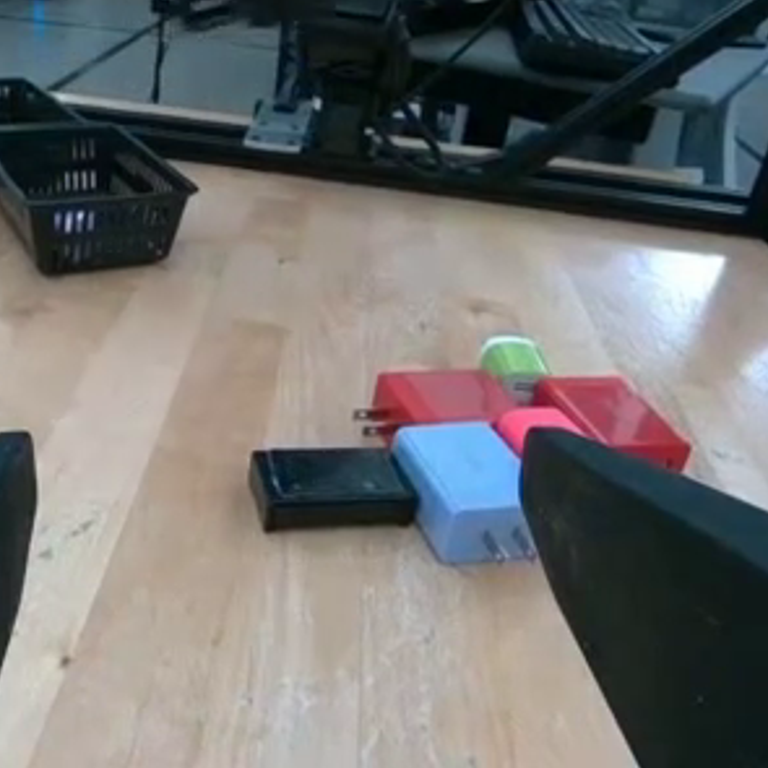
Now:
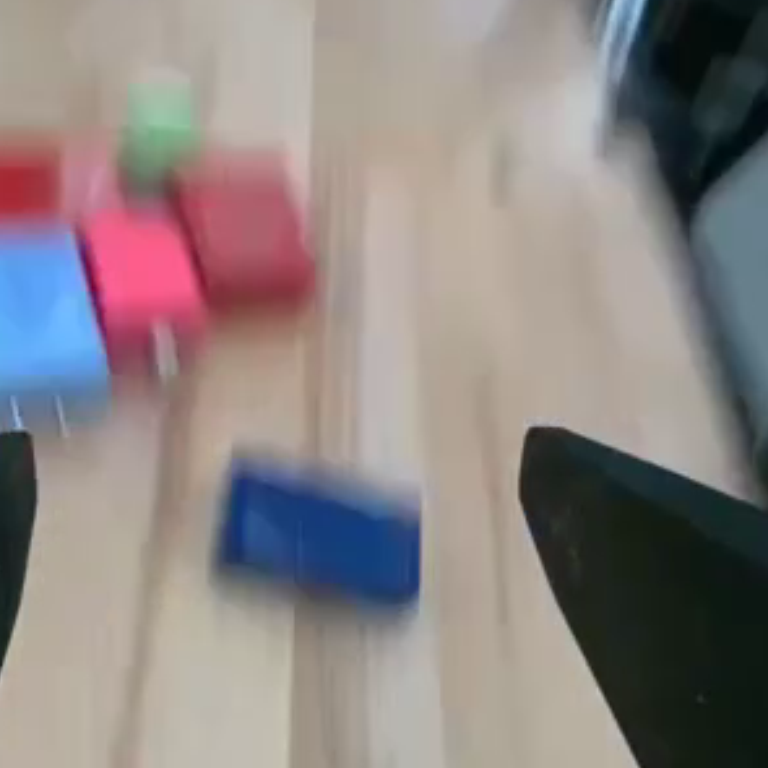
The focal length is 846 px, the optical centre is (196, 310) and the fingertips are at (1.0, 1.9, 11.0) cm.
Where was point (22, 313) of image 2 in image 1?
[476, 468]
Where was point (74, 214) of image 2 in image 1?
[480, 408]
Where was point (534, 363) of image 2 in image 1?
out of view
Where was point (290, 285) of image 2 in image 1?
[671, 452]
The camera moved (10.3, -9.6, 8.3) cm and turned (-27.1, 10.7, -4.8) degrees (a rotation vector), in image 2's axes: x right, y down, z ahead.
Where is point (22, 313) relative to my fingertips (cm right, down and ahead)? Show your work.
In image 1: (476, 468)
Lens distortion: small
With the camera's turn undone = (476, 468) rotated by (27.1, -10.7, 4.8) degrees = (313, 77)
Disparity in x = 313 - 22 = 291 px
Pixels from centre = 313 - 196 = 117 px
Depth = (focal length * move right - pixels from centre * move ahead) / disparity = (846 * 10.3 - 117 * 8.3) / 291 = (8713.8 - 971.1) / 291 = 7742.7 / 291 = 26.6 cm
Right of the camera = (x - centre x) * depth / focal length = (22 - 196) * 26.6 / 846 = -5.5 cm
Down from the camera = (y - centre y) * depth / focal length = (313 - 310) * 26.6 / 846 = 0.1 cm
Offset = (right, down, depth) - fingertips = (-5.5, 0.1, 26.6) - (1.0, 1.9, 11.0) = (-6.5, -1.8, 15.6) cm
Between the fingers? no
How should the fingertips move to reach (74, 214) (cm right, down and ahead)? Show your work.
In image 1: (480, 408)
Lens distortion: small
With the camera's turn undone = (480, 408) rotated by (27.1, -10.7, 4.8) degrees = (329, 16)
Disparity in x = 329 - 74 = 255 px
Pixels from centre = 329 - 196 = 133 px
Depth = (focal length * move right - pixels from centre * move ahead) / disparity = (846 * 10.3 - 133 * 8.3) / 255 = (8713.8 - 1103.9) / 255 = 7609.9 / 255 = 29.8 cm
Right of the camera = (x - centre x) * depth / focal length = (74 - 196) * 29.8 / 846 = -4.3 cm
Down from the camera = (y - centre y) * depth / focal length = (214 - 310) * 29.8 / 846 = -3.4 cm
Offset = (right, down, depth) - fingertips = (-4.3, -3.4, 29.8) - (1.0, 1.9, 11.0) = (-5.3, -5.3, 18.8) cm
Between the fingers? no
